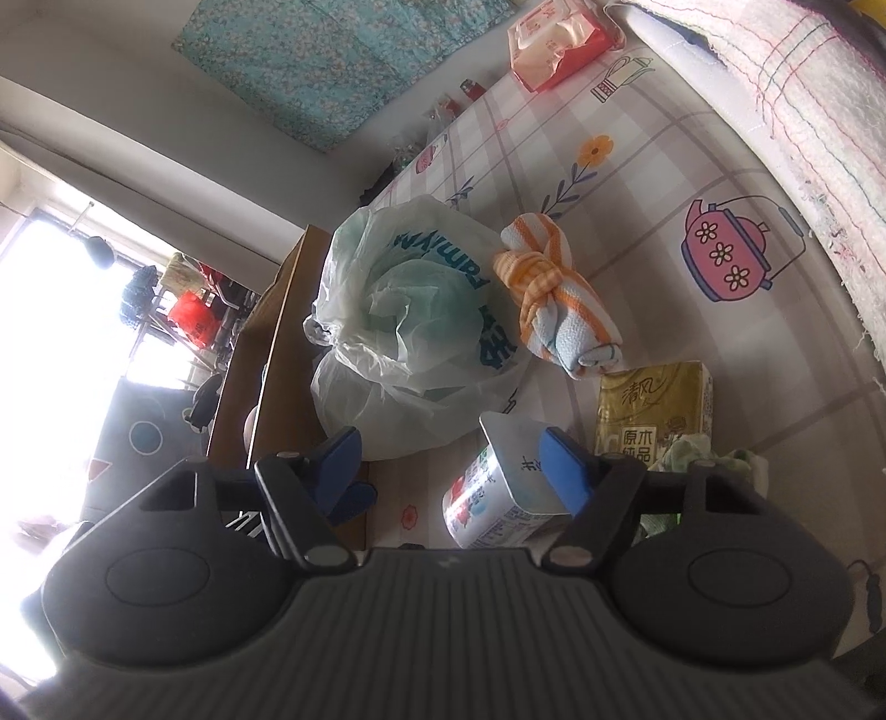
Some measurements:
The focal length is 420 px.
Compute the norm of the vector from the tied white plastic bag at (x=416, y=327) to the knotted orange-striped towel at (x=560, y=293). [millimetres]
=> Straight line: 98 millimetres.
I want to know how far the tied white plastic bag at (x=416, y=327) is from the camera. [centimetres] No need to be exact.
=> It's about 28 centimetres away.
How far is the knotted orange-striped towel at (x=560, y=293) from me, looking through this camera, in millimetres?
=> Around 239 millimetres.
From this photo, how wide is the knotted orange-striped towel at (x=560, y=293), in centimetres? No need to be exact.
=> Around 5 centimetres, I'd say.
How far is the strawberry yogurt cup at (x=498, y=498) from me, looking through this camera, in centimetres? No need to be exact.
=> I'd say 19 centimetres.
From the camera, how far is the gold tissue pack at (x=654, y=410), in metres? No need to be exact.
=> Approximately 0.17 metres.
